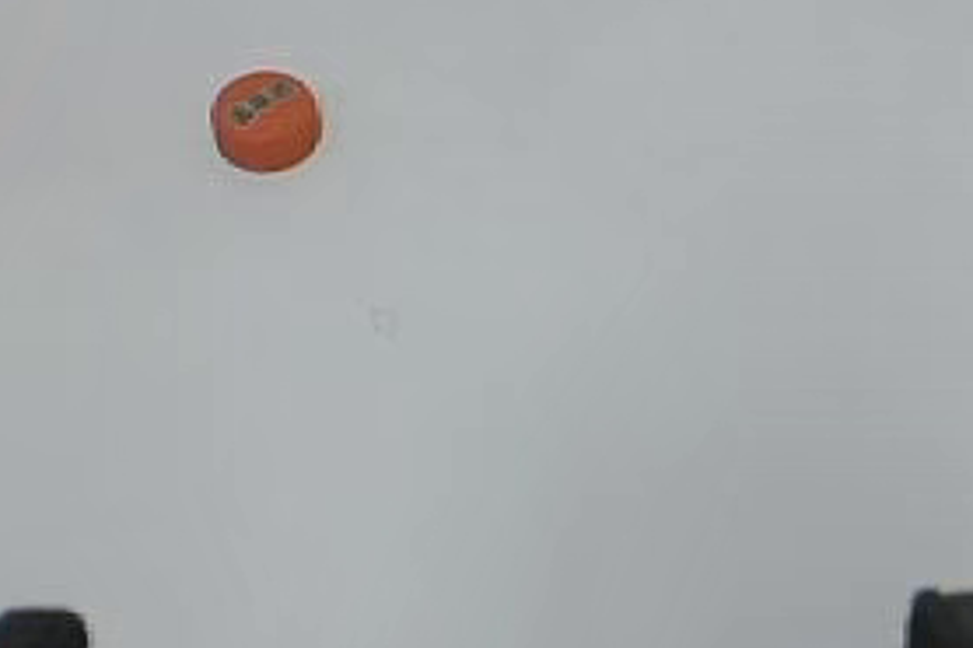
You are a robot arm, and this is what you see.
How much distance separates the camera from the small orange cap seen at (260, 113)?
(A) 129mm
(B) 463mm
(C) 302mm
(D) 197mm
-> B
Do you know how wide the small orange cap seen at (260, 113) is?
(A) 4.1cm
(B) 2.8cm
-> B
